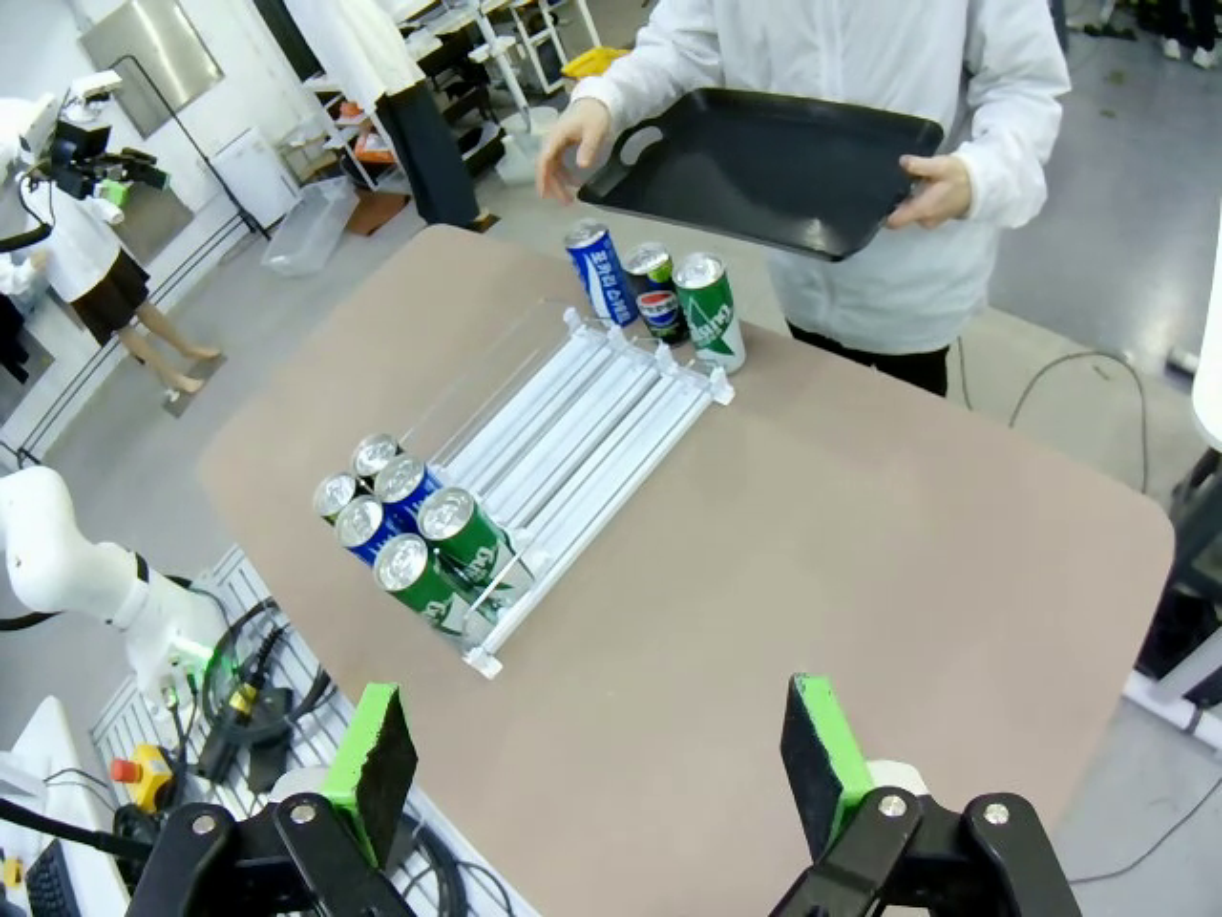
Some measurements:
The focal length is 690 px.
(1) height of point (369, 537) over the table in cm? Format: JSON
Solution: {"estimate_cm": 14.0}
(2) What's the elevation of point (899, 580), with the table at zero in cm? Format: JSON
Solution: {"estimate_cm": 0.0}
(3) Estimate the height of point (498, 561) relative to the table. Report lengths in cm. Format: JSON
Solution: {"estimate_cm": 8.0}
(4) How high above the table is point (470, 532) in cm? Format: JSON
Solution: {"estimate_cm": 13.0}
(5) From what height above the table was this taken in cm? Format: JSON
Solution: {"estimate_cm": 55.2}
